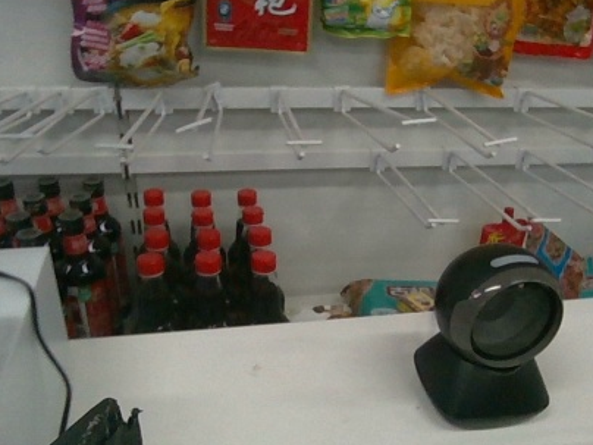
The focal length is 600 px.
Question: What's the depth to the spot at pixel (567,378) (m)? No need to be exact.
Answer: 0.51 meters

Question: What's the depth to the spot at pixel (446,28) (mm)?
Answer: 895 millimeters

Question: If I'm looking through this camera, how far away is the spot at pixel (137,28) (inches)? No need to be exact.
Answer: 33 inches

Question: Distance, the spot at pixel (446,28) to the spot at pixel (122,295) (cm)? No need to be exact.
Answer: 66 centimeters

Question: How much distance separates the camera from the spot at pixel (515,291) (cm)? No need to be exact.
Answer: 43 centimeters

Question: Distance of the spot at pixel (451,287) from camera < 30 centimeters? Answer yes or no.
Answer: No

